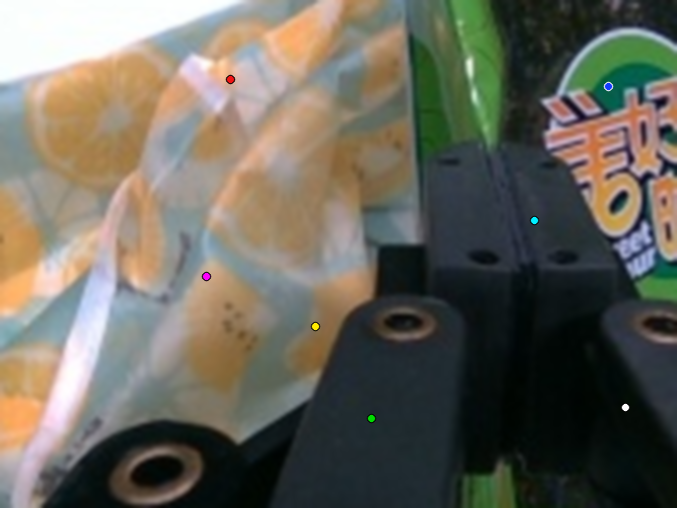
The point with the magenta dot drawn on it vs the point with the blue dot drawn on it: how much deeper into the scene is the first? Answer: about 47 mm
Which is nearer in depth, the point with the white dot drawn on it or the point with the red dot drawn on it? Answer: the point with the white dot drawn on it
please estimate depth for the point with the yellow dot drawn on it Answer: about 192 mm
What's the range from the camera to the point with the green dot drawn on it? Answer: about 62 mm
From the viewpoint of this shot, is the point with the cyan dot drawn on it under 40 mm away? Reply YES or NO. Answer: NO
